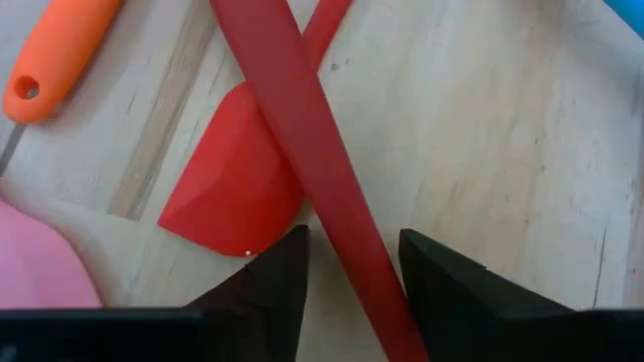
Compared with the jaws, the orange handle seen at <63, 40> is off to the left.
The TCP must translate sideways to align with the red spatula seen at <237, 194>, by four centimetres to the left.
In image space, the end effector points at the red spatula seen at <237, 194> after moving up.
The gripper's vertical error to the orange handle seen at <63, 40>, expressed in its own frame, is six centimetres up.
